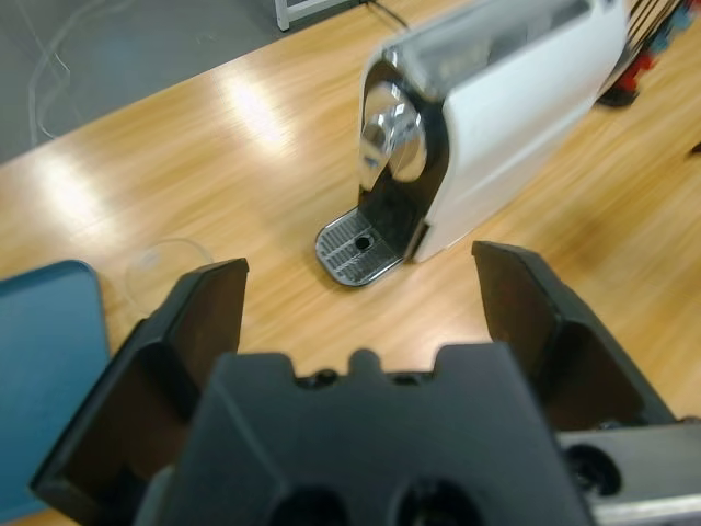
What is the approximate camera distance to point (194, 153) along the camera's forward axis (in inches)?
16.58

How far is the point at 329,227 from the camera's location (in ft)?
1.206

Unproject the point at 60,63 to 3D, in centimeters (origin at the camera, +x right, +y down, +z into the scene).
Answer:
(-143.0, -106.3, 149.7)

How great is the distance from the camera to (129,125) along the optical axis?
16.96 inches

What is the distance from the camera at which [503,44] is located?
20.1 cm

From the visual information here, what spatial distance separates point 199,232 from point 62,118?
1.617m

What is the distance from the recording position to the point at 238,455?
45 mm

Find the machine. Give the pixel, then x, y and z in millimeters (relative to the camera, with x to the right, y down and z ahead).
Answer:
[493, 122], at (82, -97, 196)

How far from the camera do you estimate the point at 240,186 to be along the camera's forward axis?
408 millimetres

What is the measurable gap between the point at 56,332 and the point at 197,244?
165 millimetres

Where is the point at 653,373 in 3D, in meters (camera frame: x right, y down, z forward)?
(0.333, 0.100, 0.360)

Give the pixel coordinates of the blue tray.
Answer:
(45, 362)

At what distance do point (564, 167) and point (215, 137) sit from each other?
0.478 metres

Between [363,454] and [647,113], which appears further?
[647,113]

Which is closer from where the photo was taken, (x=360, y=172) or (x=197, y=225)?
(x=360, y=172)

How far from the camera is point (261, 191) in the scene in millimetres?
408

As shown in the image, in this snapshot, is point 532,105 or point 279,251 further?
point 279,251

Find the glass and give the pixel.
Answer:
[165,270]

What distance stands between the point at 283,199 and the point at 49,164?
30.1 cm

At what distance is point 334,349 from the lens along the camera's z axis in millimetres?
347
